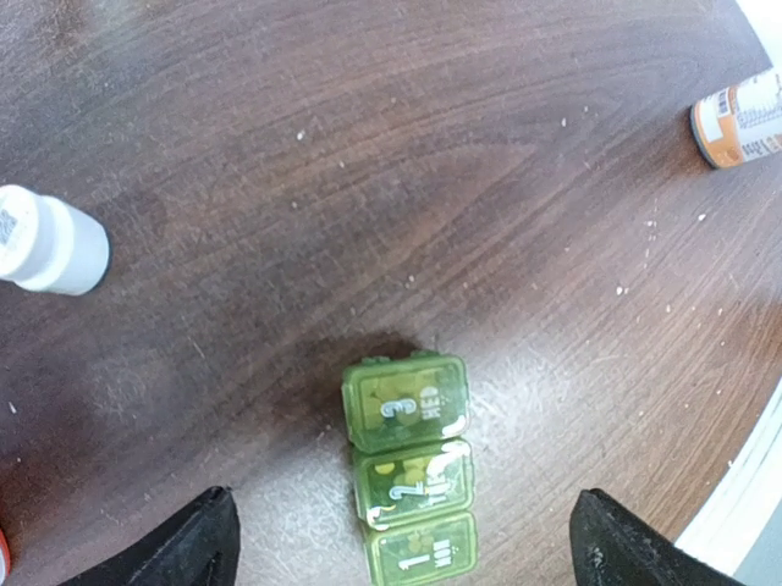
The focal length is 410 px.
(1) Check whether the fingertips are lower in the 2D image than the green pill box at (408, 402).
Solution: Yes.
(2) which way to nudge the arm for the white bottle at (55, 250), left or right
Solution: Left.
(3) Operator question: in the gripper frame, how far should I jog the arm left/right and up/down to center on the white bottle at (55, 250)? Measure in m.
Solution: Left by 0.100 meters, up by 0.064 meters.
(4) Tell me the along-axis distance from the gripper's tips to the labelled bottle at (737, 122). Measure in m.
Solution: Approx. 0.155 meters.
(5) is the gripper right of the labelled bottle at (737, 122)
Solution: No.
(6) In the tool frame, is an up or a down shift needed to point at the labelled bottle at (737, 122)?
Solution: Up.
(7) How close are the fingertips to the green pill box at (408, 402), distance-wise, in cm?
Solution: Approx. 4.4 centimeters.
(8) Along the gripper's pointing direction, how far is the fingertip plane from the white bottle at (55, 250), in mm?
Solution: Approx. 23 millimeters.
